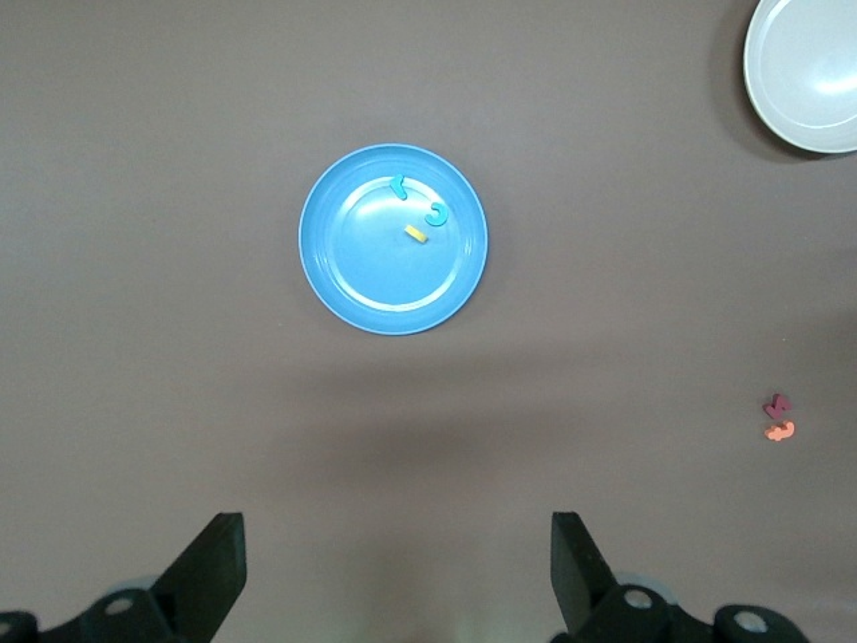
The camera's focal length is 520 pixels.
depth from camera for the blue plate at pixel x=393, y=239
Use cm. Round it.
56
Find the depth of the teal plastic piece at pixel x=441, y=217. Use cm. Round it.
55
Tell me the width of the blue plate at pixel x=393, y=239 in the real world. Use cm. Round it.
20
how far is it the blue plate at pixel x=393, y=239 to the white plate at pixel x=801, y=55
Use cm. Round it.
46
